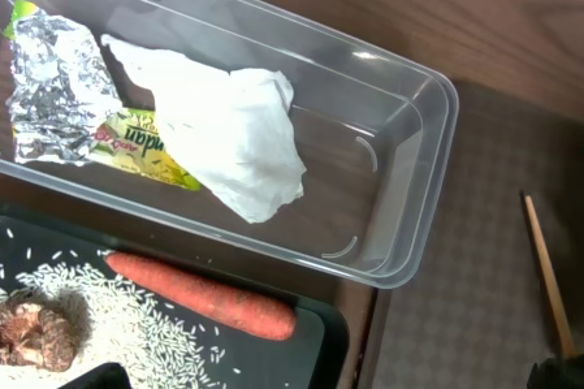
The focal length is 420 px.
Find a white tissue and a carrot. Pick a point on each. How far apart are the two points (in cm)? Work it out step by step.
White tissue: pixel (223, 124), depth ≈ 29.1 cm
Carrot: pixel (249, 311), depth ≈ 28.4 cm
Offset in the image plane ≈ 12.9 cm
Depth offset = 29.1 − 28.4 = 0.7 cm
Total distance = √(offset in the image plane² + depth offset²) = √(12.9² + 0.7²) = 12.9 cm
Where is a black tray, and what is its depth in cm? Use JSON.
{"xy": [290, 368], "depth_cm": 30.9}
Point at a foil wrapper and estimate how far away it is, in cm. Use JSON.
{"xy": [64, 100], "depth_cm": 28.2}
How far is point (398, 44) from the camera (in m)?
0.36
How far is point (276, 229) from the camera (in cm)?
31.9
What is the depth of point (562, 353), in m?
0.35
